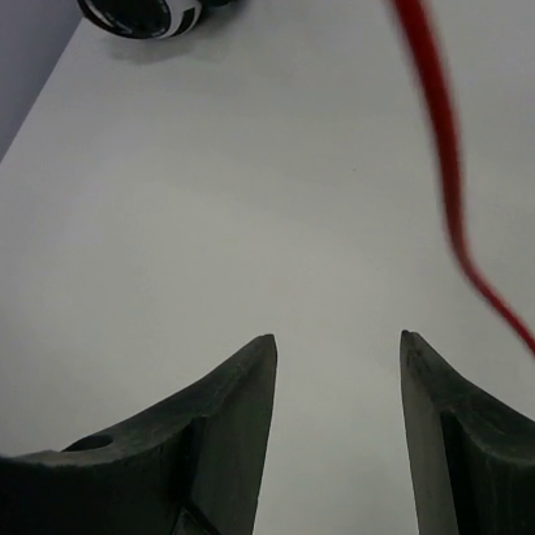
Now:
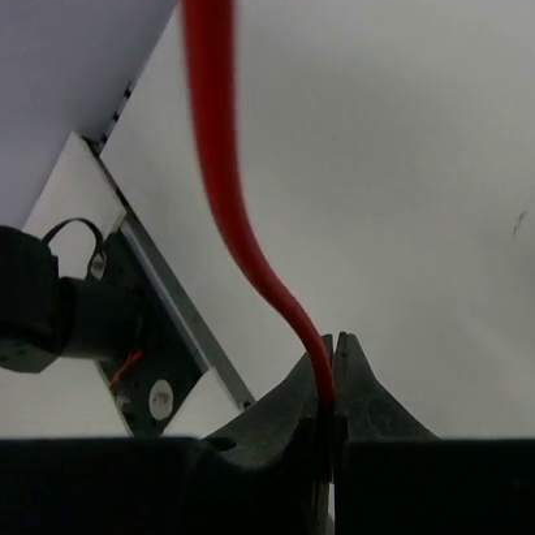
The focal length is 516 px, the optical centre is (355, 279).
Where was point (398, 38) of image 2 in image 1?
[145, 248]
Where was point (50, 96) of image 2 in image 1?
out of view
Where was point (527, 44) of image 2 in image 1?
[229, 249]
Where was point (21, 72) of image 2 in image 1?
out of view
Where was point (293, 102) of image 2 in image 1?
[68, 304]
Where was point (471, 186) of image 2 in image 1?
[201, 361]
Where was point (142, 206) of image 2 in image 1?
out of view
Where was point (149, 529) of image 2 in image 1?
on the gripper
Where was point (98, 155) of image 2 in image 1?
out of view
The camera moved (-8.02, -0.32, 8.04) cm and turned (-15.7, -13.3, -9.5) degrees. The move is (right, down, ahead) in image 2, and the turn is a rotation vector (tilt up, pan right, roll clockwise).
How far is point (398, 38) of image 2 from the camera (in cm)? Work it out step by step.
Same point in image 1: (145, 248)
Lens distortion: small
With the camera's turn undone = (145, 248) rotated by (15.7, 13.3, 9.5) degrees = (286, 82)
Disparity in x = 286 - 398 = -112 px
Pixels from centre = 286 - 355 = -69 px
Depth = (focal length * move right - pixels from centre * move ahead) / disparity = (516 * (-8.02) - (-69) * 8.04) / (-112) = (-4138.32 - (-554.76)) / (-112) = -3583.56 / (-112) = 32.0 cm
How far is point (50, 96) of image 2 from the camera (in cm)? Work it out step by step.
Same point in image 1: out of view, so can't triangulate
Depth ≈ 55.3 cm
